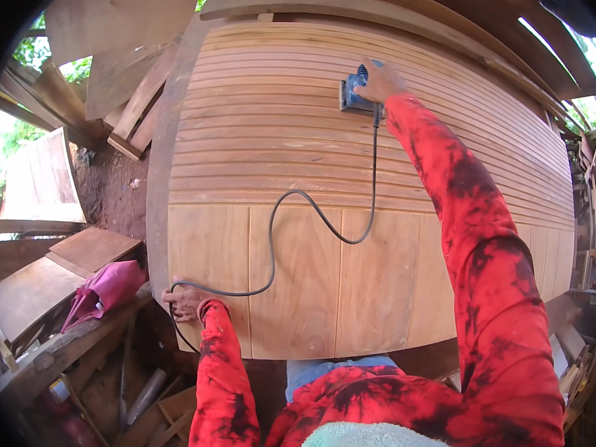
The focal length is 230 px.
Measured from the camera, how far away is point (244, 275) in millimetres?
511

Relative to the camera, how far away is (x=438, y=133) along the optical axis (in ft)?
0.787

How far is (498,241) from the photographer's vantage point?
0.155m

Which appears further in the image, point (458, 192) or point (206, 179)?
point (206, 179)

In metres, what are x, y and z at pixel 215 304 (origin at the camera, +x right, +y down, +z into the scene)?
(-0.183, 0.173, 0.456)

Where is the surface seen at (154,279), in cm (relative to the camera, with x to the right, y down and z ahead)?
(-44.6, 16.4, 59.2)

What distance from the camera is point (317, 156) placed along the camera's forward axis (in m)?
0.526

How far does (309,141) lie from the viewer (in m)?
0.528

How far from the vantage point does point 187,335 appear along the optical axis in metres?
0.502

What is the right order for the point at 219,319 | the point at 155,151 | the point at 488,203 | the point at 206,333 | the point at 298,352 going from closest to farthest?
the point at 488,203 < the point at 206,333 < the point at 219,319 < the point at 298,352 < the point at 155,151

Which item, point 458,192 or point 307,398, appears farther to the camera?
point 307,398

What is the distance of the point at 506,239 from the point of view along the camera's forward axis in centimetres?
15.1

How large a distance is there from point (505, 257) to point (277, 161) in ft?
1.577

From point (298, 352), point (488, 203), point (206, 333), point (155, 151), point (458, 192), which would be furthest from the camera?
point (155, 151)

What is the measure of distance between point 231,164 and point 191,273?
0.905 ft

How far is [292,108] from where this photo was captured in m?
0.531

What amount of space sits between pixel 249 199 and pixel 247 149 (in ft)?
0.407

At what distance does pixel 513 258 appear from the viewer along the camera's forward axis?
138 millimetres

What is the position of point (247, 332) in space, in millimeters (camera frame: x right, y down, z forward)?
(-126, 264, 507)

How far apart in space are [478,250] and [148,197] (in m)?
0.765

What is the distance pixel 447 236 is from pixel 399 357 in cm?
163.2

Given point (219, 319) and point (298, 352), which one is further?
point (298, 352)

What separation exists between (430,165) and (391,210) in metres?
0.284
